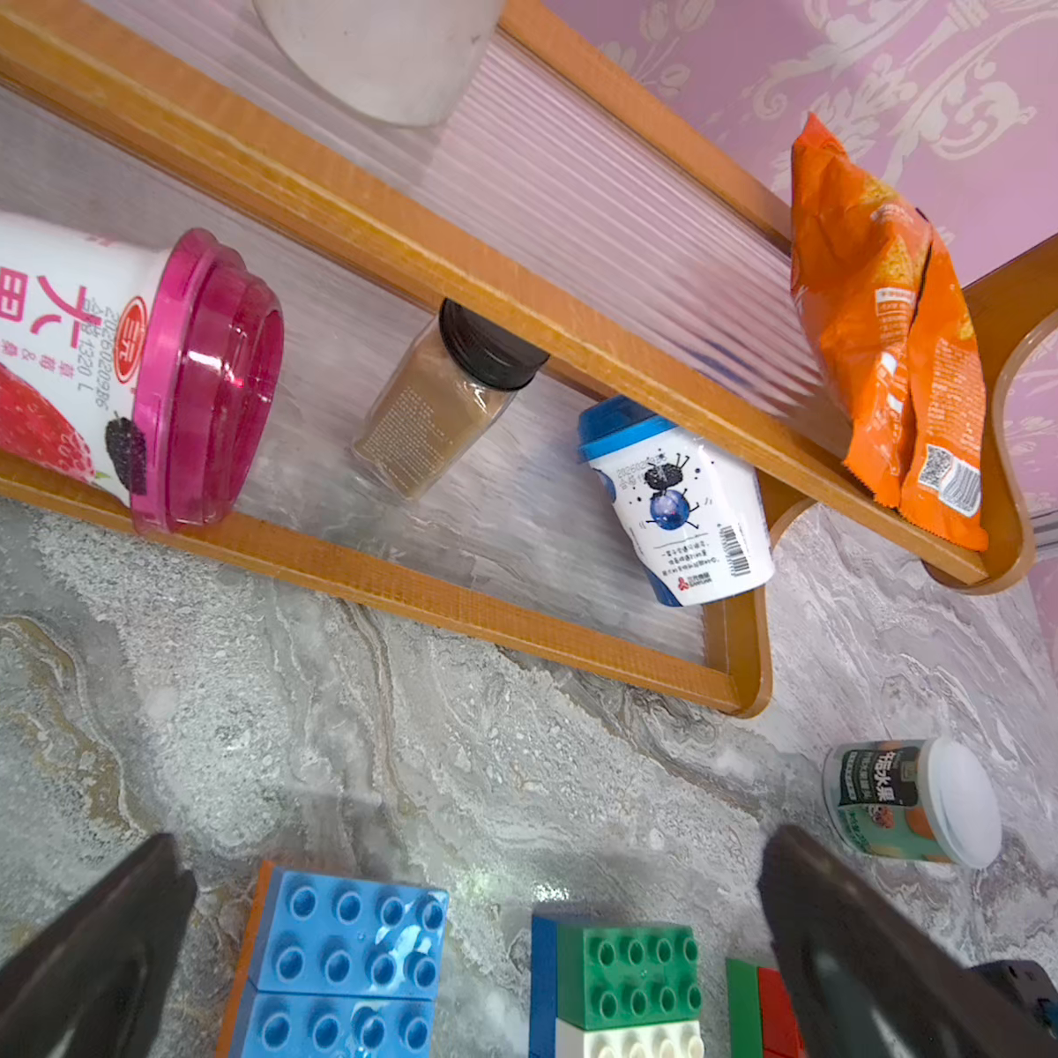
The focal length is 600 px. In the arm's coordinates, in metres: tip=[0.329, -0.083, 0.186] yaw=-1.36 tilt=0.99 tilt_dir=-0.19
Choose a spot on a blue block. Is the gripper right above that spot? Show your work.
Blue block: pixel (345, 960)
Where the gripper would land: (252, 820)
Gap right in the picture ≈ 0.026 m
Gap up in the picture ≈ -0.039 m
Picture right, in the arm's axes = (cos(yaw), sin(yaw)) = (cos(-1.36), sin(-1.36)) = (0.209, -0.978)
Picture up, in the arm's axes = (-sin(yaw), cos(yaw)) = (0.978, 0.209)
Move = gap right * picture right + gap up * picture up = 0.026 * (0.209, -0.978) + (-0.039) * (0.978, 0.209) = (-0.033, -0.034) m
Goal = tip + move = (0.329, -0.083) + (-0.033, -0.034) = (0.296, -0.117) m
Distance to move = sqrt((-0.033)^2 + (-0.034)^2) = 0.047 m
Lined up (within 0.02 m)? 0.047 >= 0.02, so no
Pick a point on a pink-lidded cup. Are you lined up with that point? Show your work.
Pink-lidded cup: pixel (50, 358)
Where the gripper would land: (252, 820)
Gap right in the picture ≈ -0.090 m
Gap up in the picture ≈ 0.118 m
Picture right, in the arm's axes = (cos(yaw), sin(yaw)) = (cos(-1.36), sin(-1.36)) = (0.209, -0.978)
Picture up, in the arm's axes = (-sin(yaw), cos(yaw)) = (0.978, 0.209)
Move = gap right * picture right + gap up * picture up = -0.090 * (0.209, -0.978) + 0.118 * (0.978, 0.209) = (0.097, 0.113) m
Goal = tip + move = (0.329, -0.083) + (0.097, 0.113) = (0.426, 0.030) m
Distance to move = sqrt(0.097^2 + 0.113^2) = 0.149 m
Lined up (within 0.02 m)? 0.149 >= 0.02, so no
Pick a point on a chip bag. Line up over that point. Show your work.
Chip bag: pixel (892, 346)
Where the gripper would land: (252, 820)
Gap right in the picture ≈ 0.155 m
Gap up in the picture ≈ 0.141 m
Picture right, in the arm's axes = (cos(yaw), sin(yaw)) = (cos(-1.36), sin(-1.36)) = (0.209, -0.978)
Picture up, in the arm's axes = (-sin(yaw), cos(yaw)) = (0.978, 0.209)
Move = gap right * picture right + gap up * picture up = 0.155 * (0.209, -0.978) + 0.141 * (0.978, 0.209) = (0.170, -0.122) m
Goal = tip + move = (0.329, -0.083) + (0.170, -0.122) = (0.499, -0.205) m
Distance to move = sqrt(0.170^2 + (-0.122)^2) = 0.209 m
Lined up before the move (within 0.02 m)? 0.209 >= 0.02, so no
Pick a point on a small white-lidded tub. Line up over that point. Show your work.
Small white-lidded tub: pixel (911, 806)
Where the gripper would land: (252, 820)
Gap right in the picture ≈ 0.366 m
Gap up in the picture ≈ 0.000 m
Picture right, in the arm's axes = (cos(yaw), sin(yaw)) = (cos(-1.36), sin(-1.36)) = (0.209, -0.978)
Picture up, in the arm's axes = (-sin(yaw), cos(yaw)) = (0.978, 0.209)
Move = gap right * picture right + gap up * picture up = 0.366 * (0.209, -0.978) + 0.000 * (0.978, 0.209) = (0.076, -0.358) m
Goal = tip + move = (0.329, -0.083) + (0.076, -0.358) = (0.405, -0.441) m
Distance to move = sqrt(0.076^2 + (-0.358)^2) = 0.366 m
Lined up before the move (within 0.02 m)? 0.366 >= 0.02, so no
